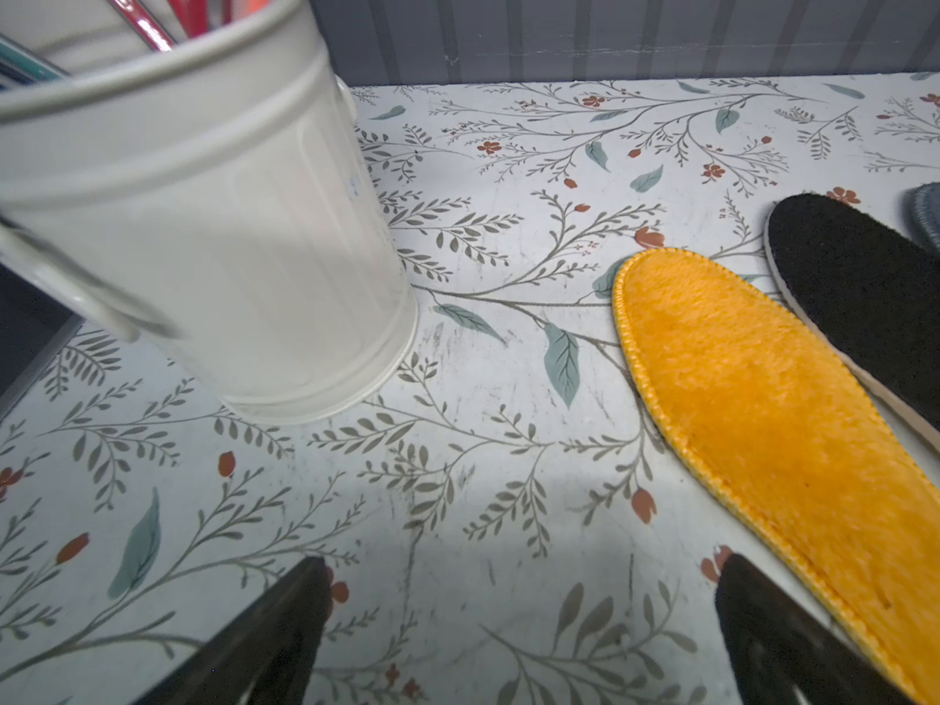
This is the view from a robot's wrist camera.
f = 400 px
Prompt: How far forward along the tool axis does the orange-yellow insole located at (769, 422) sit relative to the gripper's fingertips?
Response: Approx. 2.2 inches.

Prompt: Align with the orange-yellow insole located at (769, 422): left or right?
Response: Going by the photo, right.

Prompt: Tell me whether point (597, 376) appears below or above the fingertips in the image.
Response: Point (597, 376) appears above the fingertips in the image.

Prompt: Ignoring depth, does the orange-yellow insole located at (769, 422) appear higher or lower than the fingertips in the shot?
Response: The orange-yellow insole located at (769, 422) is higher in the shot.

